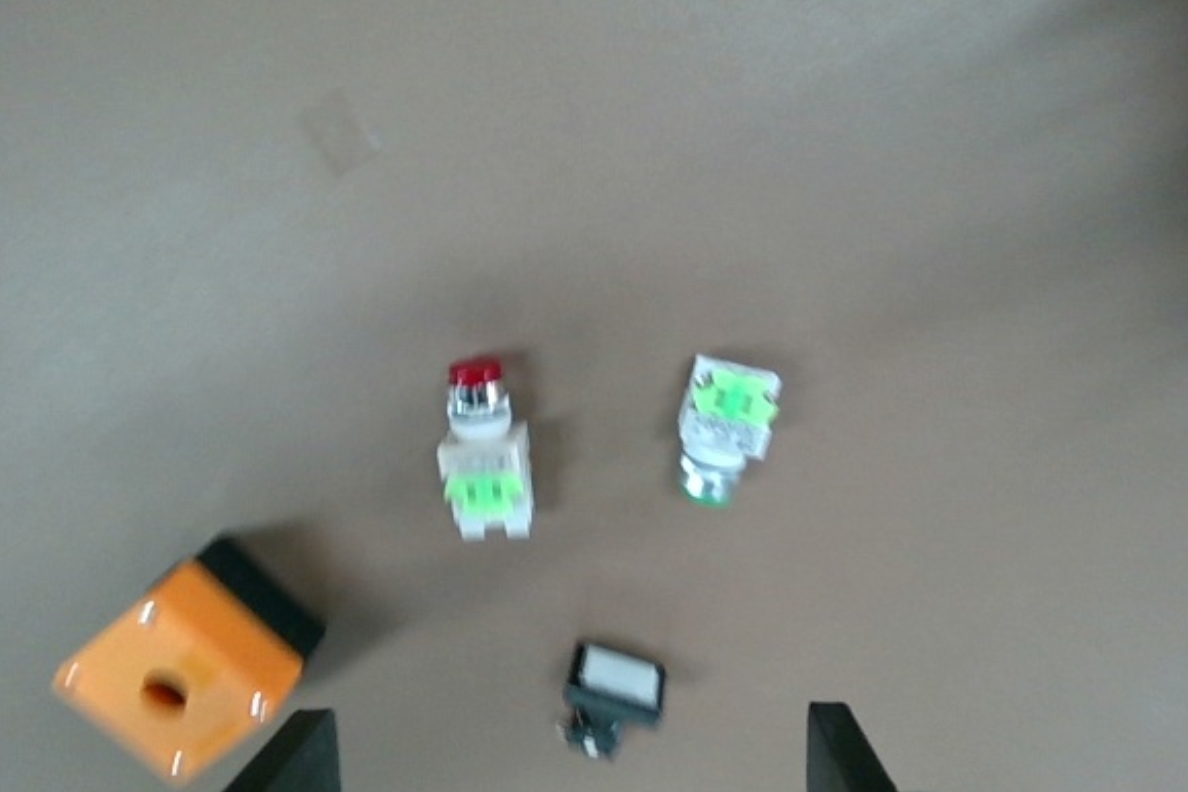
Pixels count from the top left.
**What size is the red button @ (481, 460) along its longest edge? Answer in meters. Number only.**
0.082

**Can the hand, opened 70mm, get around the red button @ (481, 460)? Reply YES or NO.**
YES

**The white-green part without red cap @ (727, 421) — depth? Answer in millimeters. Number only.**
346

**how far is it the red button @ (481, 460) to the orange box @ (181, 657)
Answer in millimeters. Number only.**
161

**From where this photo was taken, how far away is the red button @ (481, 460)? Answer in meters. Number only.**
0.357

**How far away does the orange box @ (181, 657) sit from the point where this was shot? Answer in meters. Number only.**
0.354

